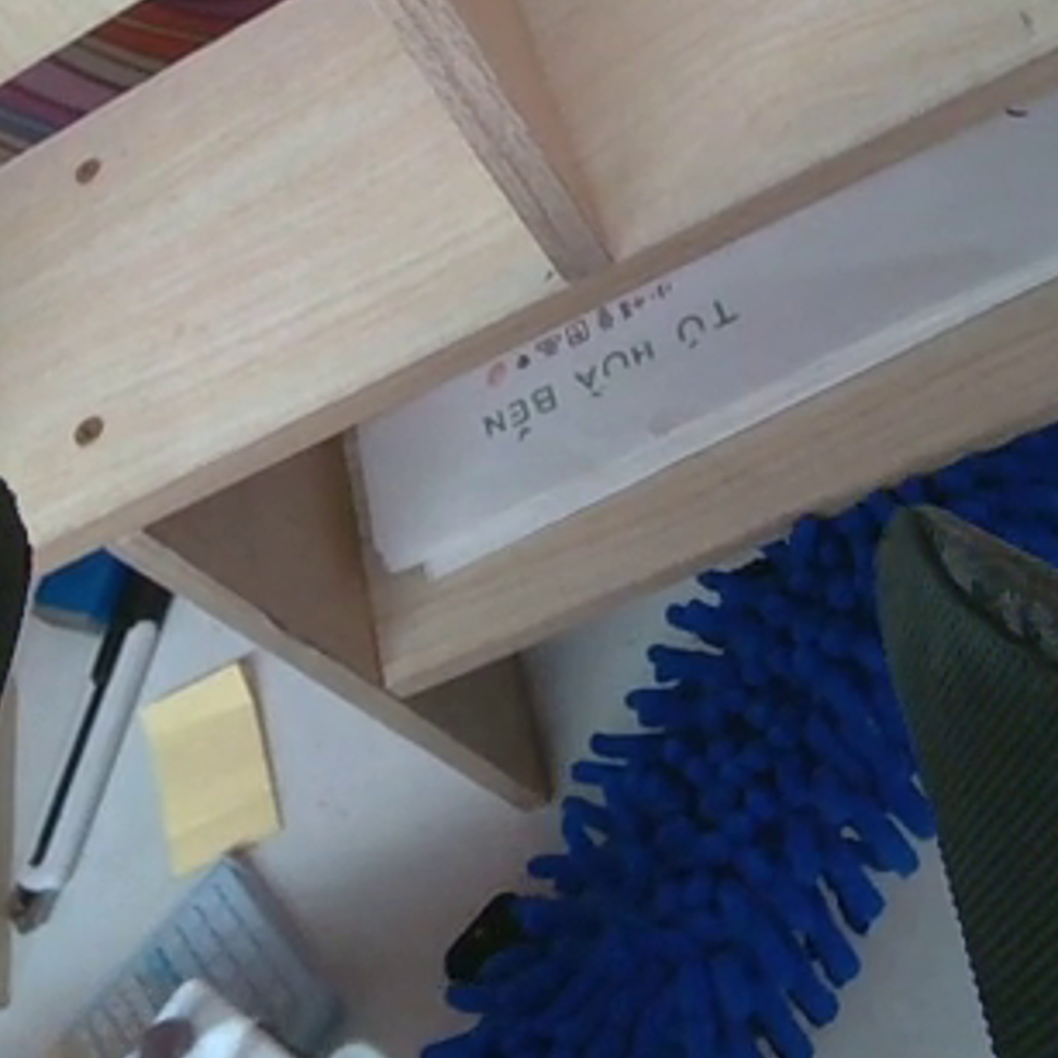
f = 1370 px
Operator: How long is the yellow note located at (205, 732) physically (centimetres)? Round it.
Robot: I make the yellow note located at (205, 732) about 7 cm.
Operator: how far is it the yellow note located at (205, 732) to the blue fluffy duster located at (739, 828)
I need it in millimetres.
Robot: Around 293 mm, point to point.
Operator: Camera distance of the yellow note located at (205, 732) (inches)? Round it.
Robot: The camera is 23 in from the yellow note located at (205, 732).
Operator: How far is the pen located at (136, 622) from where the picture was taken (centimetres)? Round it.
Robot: 63 cm from the camera.
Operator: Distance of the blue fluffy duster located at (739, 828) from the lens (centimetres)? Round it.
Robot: Depth: 35 cm.
